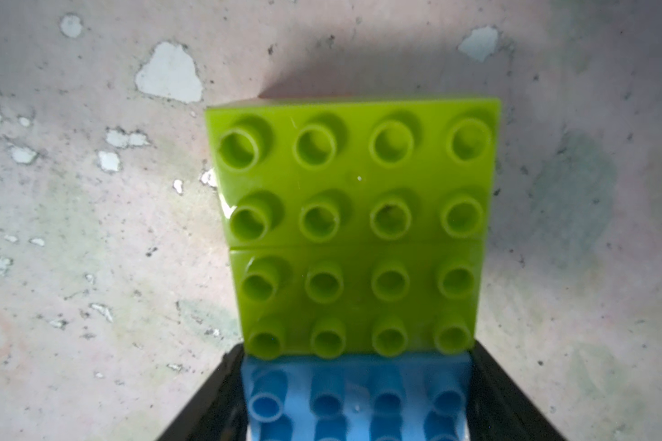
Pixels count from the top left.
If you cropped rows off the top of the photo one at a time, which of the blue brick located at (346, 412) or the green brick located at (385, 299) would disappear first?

The green brick.

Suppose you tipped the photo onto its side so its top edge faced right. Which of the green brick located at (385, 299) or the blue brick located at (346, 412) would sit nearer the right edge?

The green brick.

